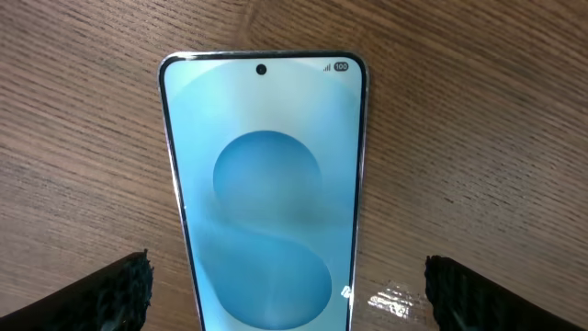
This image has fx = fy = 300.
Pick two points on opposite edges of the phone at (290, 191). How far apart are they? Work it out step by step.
Actual size ≈ 7.3 cm
Endpoints: (175, 191), (359, 191)
Size in the image = 359 - 175 = 184 px
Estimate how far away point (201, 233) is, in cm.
12.3
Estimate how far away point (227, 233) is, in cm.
12.3
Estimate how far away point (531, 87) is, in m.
0.108
